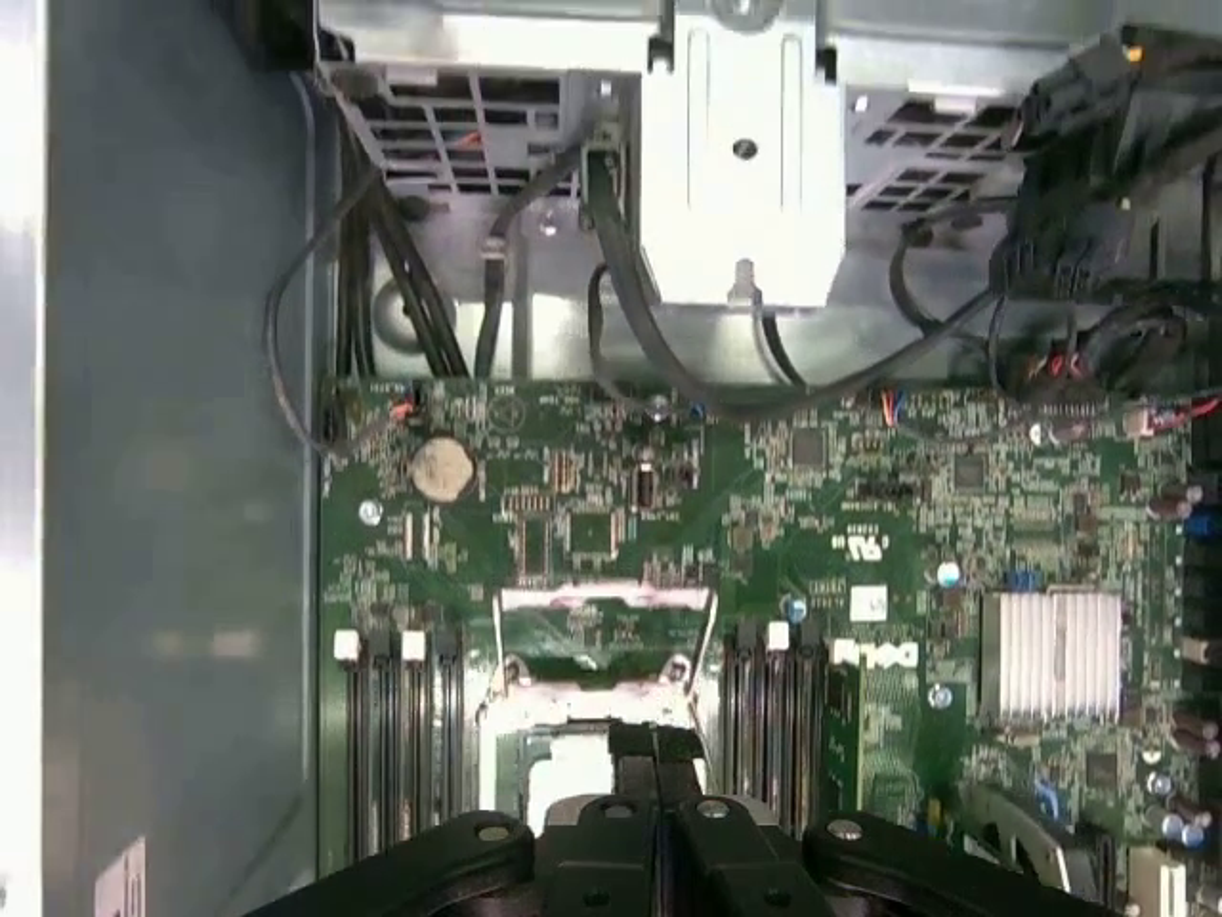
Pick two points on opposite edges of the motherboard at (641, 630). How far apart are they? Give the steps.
Actual size ≈ 30.4 cm
Endpoints: (322, 625), (1179, 639)
Size in the image = √((1179 - 322)² + (639 - 625)²) = 857 px
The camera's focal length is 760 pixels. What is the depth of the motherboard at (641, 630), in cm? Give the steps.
Distance = focal length · actual size / size in the image = 760 · 30.4 / 857 = 27.0 cm
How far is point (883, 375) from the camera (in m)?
0.253
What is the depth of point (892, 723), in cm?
26.5
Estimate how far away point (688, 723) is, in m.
0.250
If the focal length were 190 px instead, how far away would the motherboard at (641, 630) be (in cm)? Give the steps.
Distance = focal length · actual size / size in the image = 190 · 30.4 / 857 = 6.7 cm
